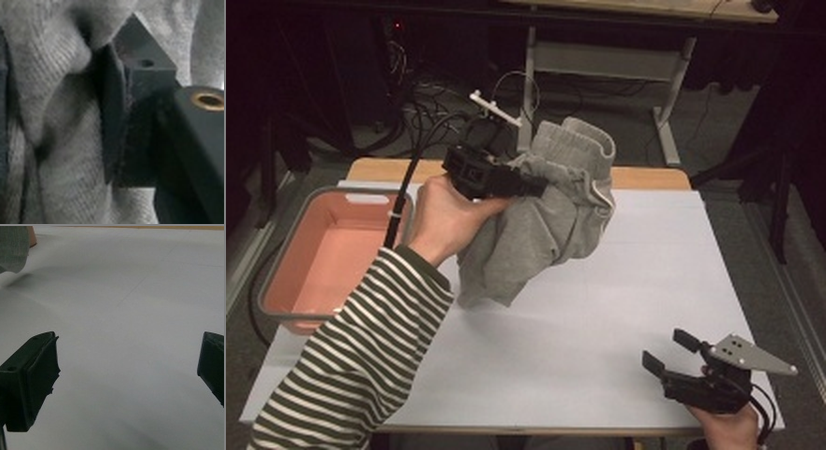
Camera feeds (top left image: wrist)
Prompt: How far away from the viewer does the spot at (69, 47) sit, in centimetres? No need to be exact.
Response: approximately 9 cm

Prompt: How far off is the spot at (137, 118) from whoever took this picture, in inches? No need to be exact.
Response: approximately 3 in

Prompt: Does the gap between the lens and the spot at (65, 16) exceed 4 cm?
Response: yep

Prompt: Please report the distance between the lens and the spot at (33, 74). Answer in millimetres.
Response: approximately 85 mm

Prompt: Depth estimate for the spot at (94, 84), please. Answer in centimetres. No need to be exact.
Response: approximately 10 cm

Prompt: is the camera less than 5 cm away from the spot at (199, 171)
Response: nope

